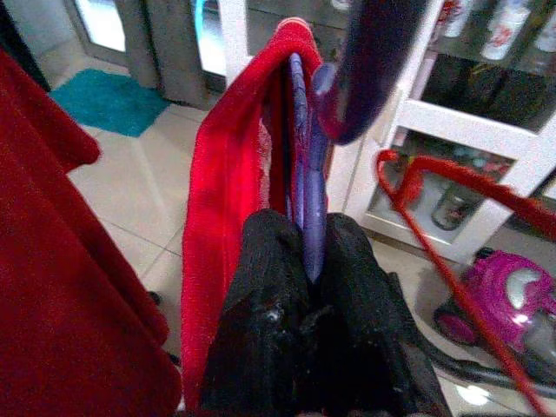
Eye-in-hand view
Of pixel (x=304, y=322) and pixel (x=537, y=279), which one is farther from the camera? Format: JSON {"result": "pixel (x=537, y=279)"}
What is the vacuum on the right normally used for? Cleaning floors
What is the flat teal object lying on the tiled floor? A mat
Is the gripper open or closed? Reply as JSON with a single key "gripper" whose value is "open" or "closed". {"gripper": "closed"}
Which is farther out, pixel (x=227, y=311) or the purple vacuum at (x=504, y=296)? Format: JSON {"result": "purple vacuum at (x=504, y=296)"}
